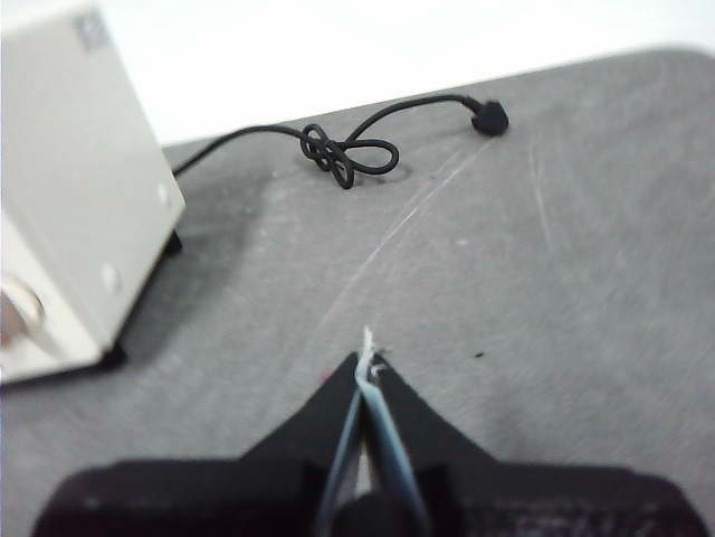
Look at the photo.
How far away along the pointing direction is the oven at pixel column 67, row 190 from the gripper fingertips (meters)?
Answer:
Something like 0.186m.
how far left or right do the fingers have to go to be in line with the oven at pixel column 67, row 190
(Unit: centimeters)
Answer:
17.9cm to the left, more or less.
